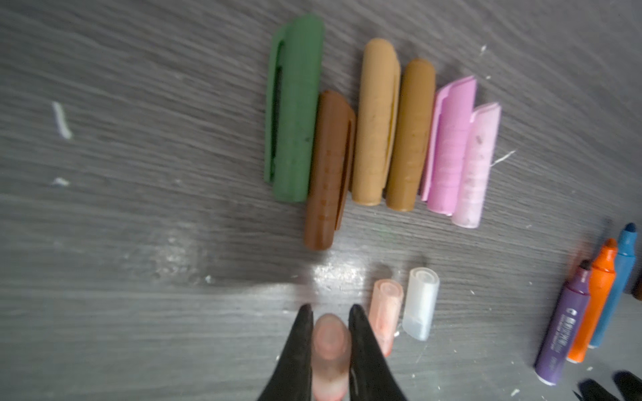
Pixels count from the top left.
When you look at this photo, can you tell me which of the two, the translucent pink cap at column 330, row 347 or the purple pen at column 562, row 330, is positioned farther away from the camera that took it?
purple pen
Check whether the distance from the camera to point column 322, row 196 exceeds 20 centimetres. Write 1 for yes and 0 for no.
0
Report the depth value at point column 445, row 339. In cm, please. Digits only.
16.1
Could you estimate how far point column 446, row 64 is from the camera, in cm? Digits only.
10.2
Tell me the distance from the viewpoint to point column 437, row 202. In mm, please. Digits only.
110
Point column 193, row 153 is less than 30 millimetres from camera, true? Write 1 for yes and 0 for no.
0
